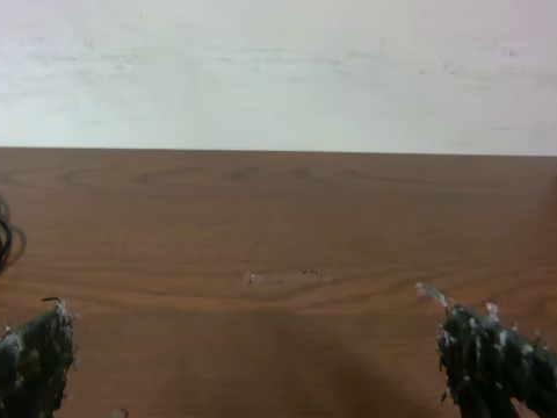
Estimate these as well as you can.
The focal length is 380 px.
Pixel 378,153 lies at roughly 64.4 centimeters from the camera.
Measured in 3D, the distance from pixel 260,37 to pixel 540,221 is 43.6 centimeters.
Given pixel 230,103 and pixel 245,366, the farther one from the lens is pixel 230,103.
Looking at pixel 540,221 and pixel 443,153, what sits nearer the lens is pixel 540,221.
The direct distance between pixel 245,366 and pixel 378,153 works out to 46.2 centimeters.
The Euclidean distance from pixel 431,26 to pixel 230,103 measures 30.8 centimeters.
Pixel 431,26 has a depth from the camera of 55.0 centimeters.
